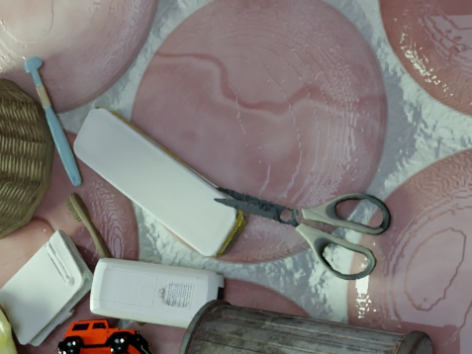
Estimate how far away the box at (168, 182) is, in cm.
92.3
